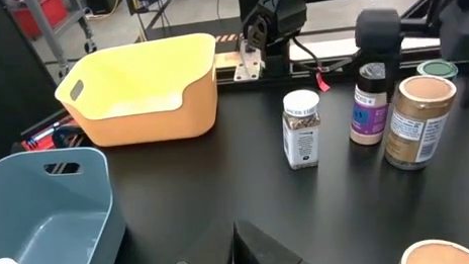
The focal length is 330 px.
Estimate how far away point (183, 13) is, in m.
2.873
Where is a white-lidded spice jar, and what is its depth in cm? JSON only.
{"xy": [301, 119], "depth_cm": 42.5}
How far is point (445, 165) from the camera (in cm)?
43.9
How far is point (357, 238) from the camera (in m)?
0.390
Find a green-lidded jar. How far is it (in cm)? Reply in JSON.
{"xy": [436, 67], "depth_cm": 41.8}
